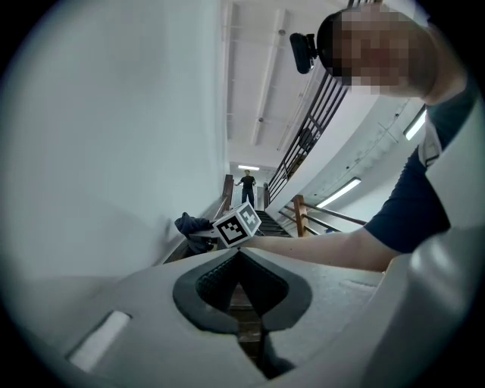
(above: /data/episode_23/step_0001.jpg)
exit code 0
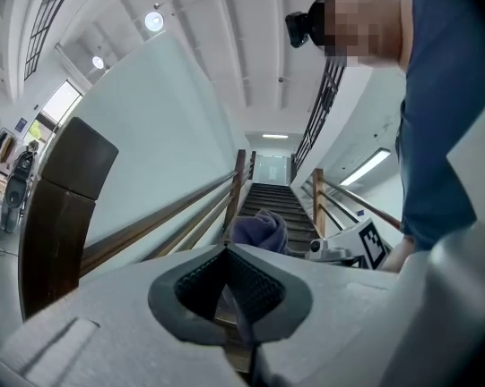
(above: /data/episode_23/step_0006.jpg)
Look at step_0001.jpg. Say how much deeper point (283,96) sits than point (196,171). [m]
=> It's 2.29 metres farther away.
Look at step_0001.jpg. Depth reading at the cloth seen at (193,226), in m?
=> Close to 0.30 metres.
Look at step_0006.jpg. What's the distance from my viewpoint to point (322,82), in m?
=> Approximately 1.73 metres.
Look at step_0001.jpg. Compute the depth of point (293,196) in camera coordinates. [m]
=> Depth: 2.17 metres.
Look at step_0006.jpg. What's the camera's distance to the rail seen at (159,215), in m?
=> I'd estimate 0.61 metres.
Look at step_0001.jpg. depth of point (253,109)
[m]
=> Close to 3.34 metres.
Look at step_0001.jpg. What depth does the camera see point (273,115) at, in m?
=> 3.43 metres.
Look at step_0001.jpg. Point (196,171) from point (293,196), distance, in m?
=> It's about 2.07 metres.
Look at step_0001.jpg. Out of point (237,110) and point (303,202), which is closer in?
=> Closer: point (303,202)
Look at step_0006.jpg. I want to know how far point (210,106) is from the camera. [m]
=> Its depth is about 1.06 metres.
